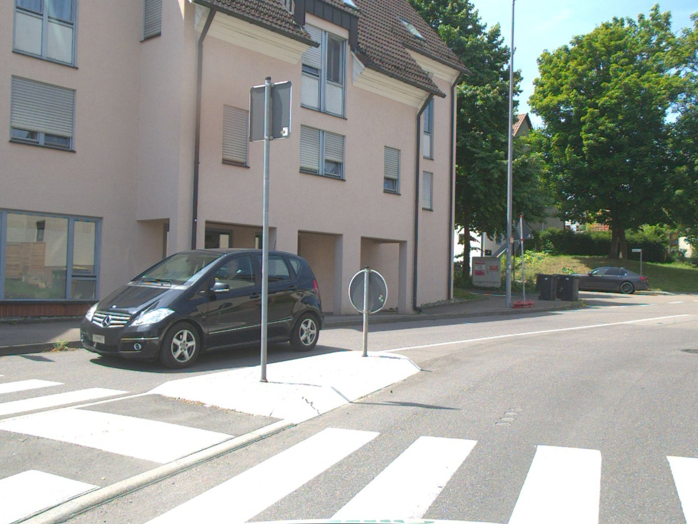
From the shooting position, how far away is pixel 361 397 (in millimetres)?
7857

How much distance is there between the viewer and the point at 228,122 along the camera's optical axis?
17.2 metres

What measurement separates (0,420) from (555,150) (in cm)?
4435

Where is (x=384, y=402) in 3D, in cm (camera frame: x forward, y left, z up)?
(759, -38, -144)

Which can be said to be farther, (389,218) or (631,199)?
(631,199)

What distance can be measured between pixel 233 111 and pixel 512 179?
52.3 ft

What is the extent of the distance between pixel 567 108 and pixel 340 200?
30417mm

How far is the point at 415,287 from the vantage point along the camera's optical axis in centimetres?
2273

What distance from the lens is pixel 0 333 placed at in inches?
483

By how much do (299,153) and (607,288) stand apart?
94.6 feet

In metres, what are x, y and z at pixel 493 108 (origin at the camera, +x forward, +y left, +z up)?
(30.97, -6.34, 6.42)

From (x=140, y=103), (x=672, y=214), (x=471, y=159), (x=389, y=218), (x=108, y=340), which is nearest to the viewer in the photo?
(x=108, y=340)

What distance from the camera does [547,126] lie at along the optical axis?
4759cm

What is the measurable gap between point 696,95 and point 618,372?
39.5 metres

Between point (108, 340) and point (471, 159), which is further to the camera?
point (471, 159)

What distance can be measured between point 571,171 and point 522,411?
42.0 metres

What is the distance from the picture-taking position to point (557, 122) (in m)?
47.2

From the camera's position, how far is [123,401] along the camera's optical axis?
693 cm

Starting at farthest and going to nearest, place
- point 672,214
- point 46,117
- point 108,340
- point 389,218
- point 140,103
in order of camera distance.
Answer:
point 672,214 > point 389,218 > point 140,103 > point 46,117 > point 108,340

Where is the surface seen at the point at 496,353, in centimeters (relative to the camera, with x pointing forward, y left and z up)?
(1162, -242, -144)

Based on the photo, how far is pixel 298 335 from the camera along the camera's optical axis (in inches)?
442

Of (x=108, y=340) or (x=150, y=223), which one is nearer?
(x=108, y=340)

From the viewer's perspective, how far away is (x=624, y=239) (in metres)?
53.8
